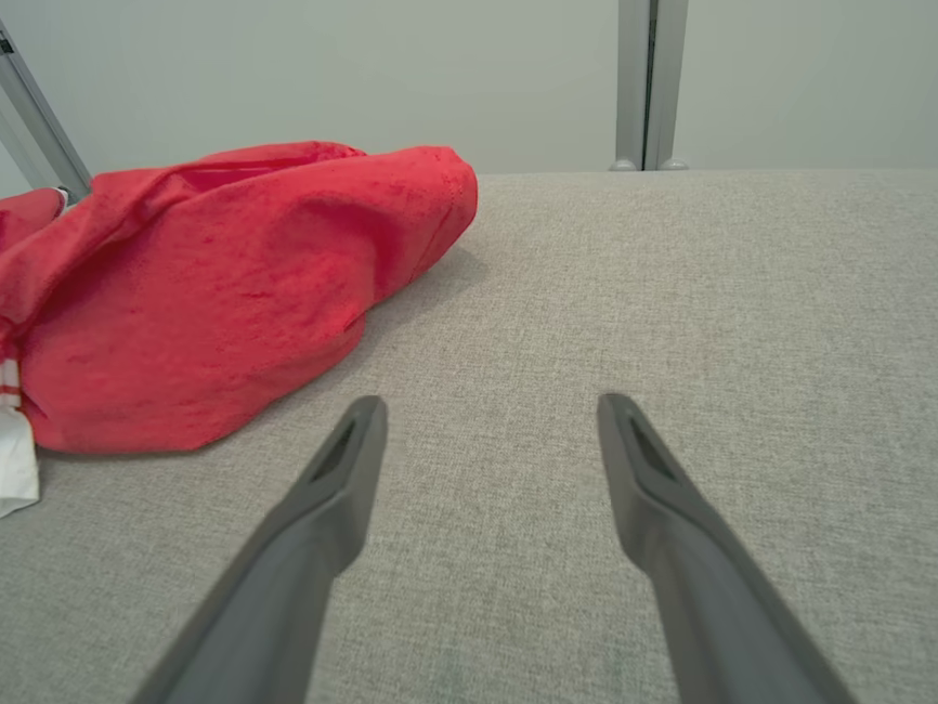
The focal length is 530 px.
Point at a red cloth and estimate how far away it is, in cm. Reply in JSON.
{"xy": [185, 297], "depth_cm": 20.9}
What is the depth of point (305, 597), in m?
0.070
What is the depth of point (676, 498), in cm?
8.1
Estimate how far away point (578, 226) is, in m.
0.324
